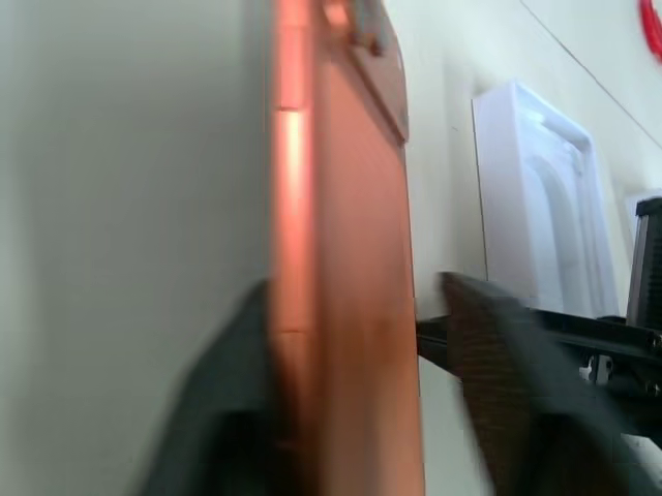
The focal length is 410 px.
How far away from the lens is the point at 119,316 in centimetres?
9.4

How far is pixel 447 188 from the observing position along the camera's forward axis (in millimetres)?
186

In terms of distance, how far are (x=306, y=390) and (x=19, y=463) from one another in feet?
0.203

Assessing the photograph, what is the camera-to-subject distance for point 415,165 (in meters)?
0.173

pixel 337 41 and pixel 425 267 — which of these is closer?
pixel 337 41

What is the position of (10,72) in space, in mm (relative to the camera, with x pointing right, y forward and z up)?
(-72, 90, 40)

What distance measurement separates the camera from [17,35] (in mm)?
92

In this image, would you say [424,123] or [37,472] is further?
[424,123]

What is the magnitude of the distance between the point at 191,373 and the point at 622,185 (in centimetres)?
39.5

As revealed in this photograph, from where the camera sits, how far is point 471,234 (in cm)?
19.3

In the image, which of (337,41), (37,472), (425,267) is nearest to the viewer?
(37,472)

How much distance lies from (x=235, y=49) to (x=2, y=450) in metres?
0.119

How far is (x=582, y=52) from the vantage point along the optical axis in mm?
346

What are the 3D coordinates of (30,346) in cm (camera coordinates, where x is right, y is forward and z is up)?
(-6.3, 8.4, -2.0)

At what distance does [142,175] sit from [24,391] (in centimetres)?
5.4

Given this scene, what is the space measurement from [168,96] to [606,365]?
6.32 inches

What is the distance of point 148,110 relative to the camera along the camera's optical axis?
0.107 m

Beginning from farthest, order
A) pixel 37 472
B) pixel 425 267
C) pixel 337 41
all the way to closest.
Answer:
pixel 425 267 → pixel 337 41 → pixel 37 472

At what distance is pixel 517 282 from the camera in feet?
0.611

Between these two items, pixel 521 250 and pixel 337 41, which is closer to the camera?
pixel 337 41

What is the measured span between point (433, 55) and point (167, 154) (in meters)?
0.148

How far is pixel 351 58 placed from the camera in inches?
4.59

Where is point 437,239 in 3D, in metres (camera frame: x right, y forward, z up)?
(0.045, 0.174, 0.005)
